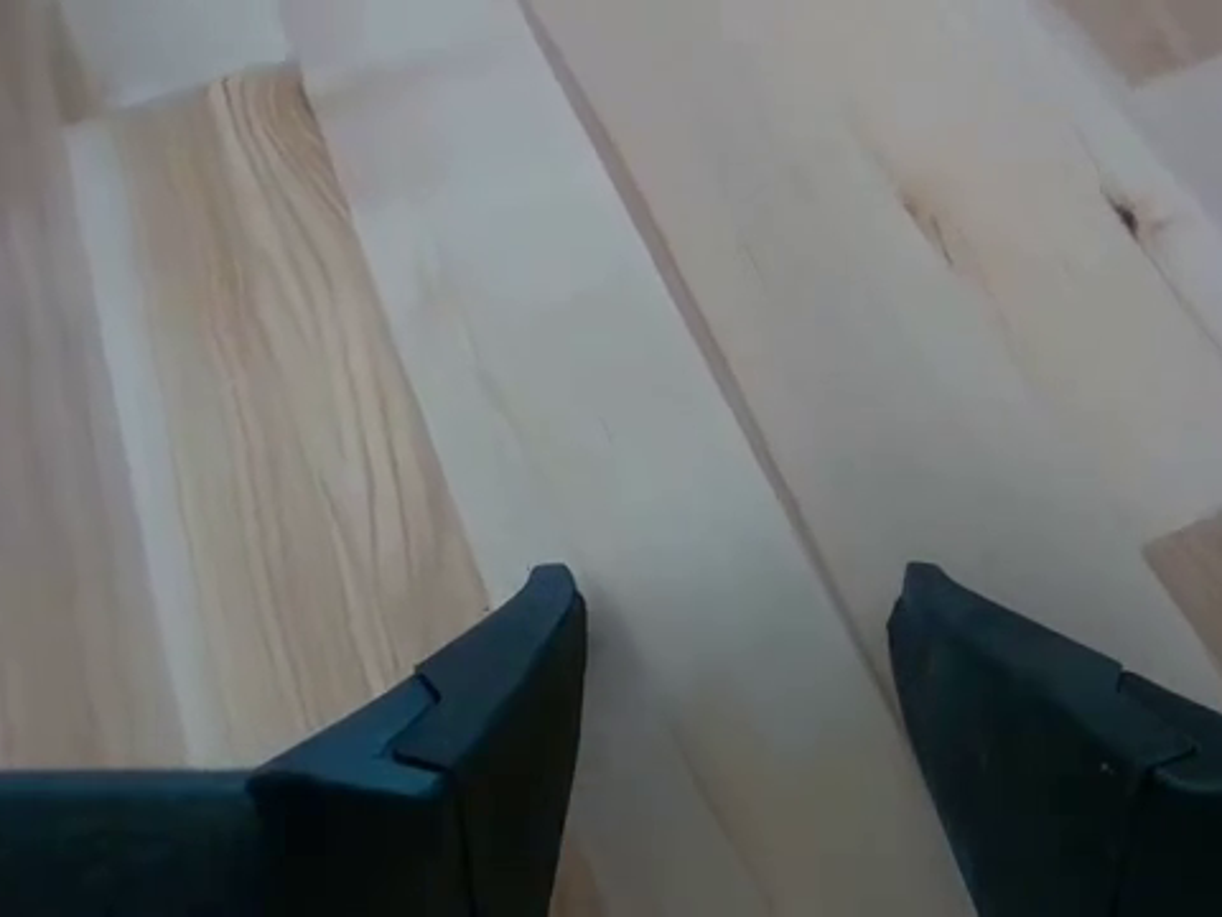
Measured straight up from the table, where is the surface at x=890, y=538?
0 millimetres
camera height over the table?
113 millimetres
